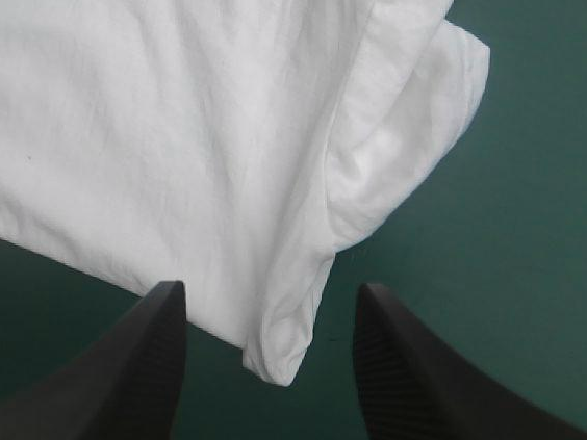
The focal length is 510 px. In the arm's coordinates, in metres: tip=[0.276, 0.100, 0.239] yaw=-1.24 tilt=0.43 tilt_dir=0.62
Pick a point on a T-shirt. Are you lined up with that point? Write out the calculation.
T-shirt: at (194, 114)
Where the gripper would land: (299, 265)
Offset right in the image ≈ -0.062 m
Offset up in the image ≈ 0.078 m
Image right, in the arm's axes = (cos(yaw), sin(yaw)) = (cos(-1.24), sin(-1.24)) = (0.325, -0.946)
Image up, in the arm's axes = (-sin(yaw), cos(yaw)) = (0.946, 0.325)
Move = offset right × image right + offset up × image up = -0.062 × (0.325, -0.946) + 0.078 × (0.946, 0.325) = (0.054, 0.084) m
Goal = tip + move = (0.276, 0.100) + (0.054, 0.084) = (0.330, 0.184) m
Length of the move = √(0.054² + 0.084²) = 0.100 m
Lined up (within 0.02 m)? 0.100 ≥ 0.02, so no
